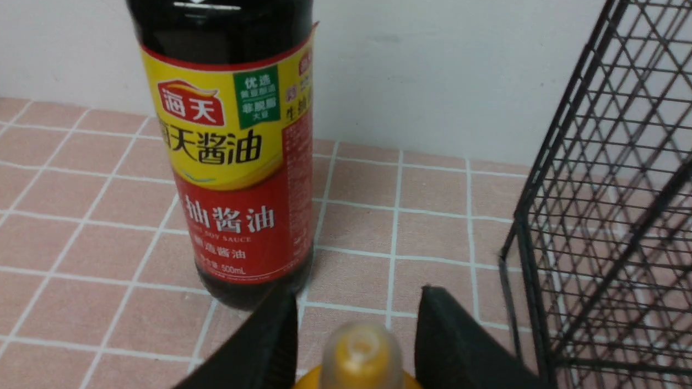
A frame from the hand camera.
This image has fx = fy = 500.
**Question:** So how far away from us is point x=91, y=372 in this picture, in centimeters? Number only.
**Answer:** 24.6

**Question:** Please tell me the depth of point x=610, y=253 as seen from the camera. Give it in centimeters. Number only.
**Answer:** 31.7

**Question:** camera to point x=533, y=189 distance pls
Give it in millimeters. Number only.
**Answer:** 262

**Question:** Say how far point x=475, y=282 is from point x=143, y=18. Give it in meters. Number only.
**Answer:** 0.229

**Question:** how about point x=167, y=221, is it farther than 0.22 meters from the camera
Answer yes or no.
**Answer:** Yes

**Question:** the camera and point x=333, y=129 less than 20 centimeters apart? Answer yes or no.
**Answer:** No

